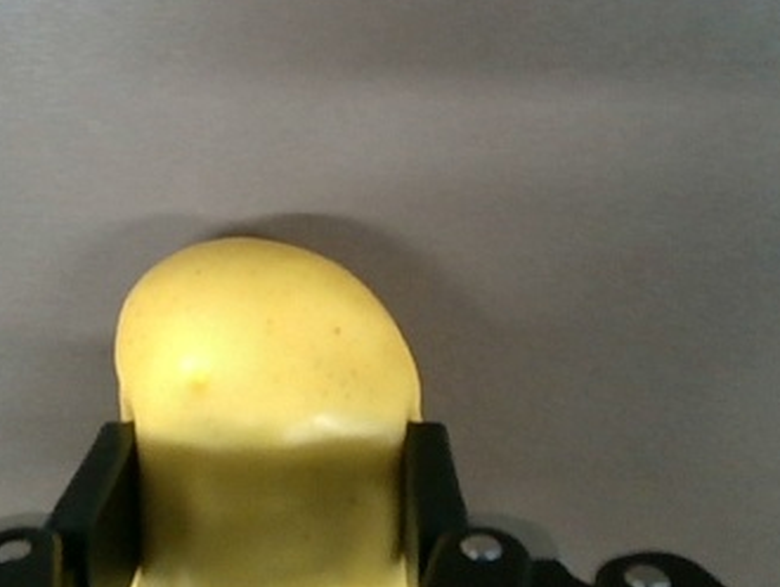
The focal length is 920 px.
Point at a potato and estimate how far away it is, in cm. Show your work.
Pixel: (268, 379)
Edges: (143, 480), (398, 480)
Apparent size = 398 − 143 = 255 px
Physical size ≈ 4.0 cm
Depth = focal length × physical size / apparent size = 920 × 4.0 / 255 = 14.4 cm
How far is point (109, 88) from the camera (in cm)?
16.8
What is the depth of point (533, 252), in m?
0.17
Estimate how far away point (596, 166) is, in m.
0.17
